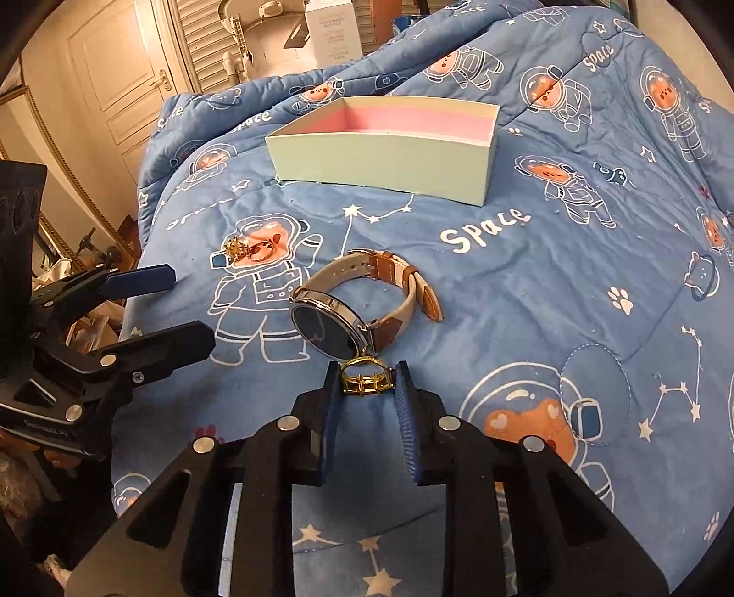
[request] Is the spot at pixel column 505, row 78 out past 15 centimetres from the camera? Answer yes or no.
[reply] yes
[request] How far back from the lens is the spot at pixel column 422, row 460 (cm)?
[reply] approx. 6.7 centimetres
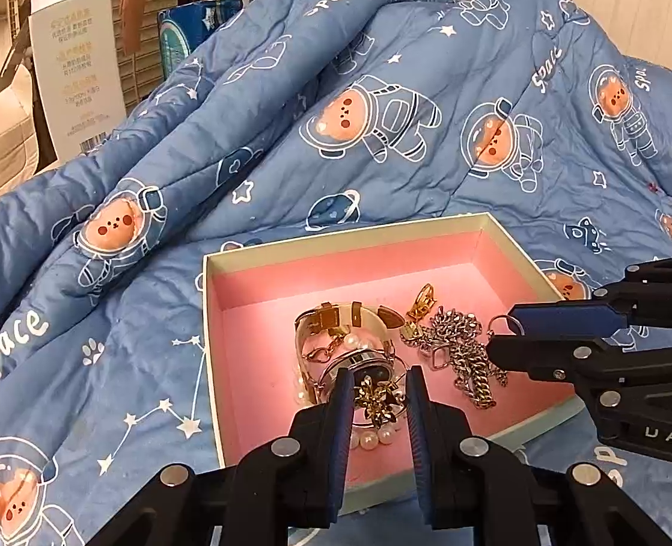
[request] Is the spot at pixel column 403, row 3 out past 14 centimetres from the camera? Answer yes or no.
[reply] yes
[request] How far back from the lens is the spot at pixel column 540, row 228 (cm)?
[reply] approx. 31.5 centimetres
